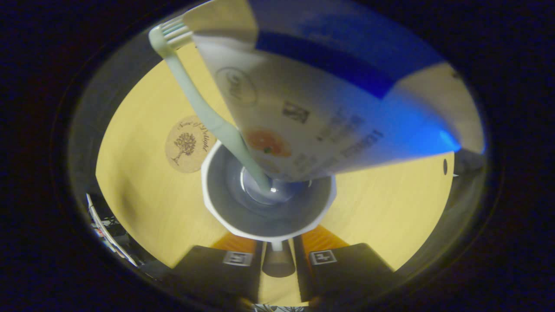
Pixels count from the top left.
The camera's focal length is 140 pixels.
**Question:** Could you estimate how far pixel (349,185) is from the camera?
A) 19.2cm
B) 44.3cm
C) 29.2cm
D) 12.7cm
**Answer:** A

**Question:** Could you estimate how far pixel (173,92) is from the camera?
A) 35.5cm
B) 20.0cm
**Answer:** B

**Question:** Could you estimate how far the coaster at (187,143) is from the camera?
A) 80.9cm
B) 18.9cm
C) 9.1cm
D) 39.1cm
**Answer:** B

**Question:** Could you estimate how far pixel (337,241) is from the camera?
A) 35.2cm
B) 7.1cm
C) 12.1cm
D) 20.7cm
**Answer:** B

